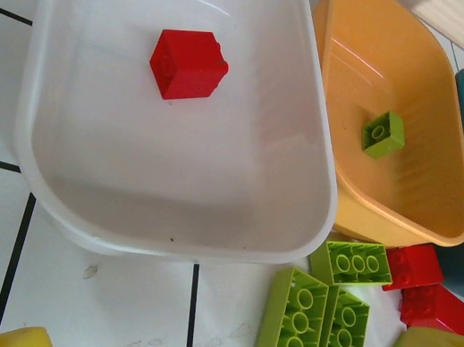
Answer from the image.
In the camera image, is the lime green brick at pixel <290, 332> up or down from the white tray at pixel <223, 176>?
down
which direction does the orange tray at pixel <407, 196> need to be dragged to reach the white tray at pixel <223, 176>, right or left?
left
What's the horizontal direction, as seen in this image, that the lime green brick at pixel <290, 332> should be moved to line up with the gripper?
left
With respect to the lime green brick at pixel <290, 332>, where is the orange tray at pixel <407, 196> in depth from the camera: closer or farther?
farther
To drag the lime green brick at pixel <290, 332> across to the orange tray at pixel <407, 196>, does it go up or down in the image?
up
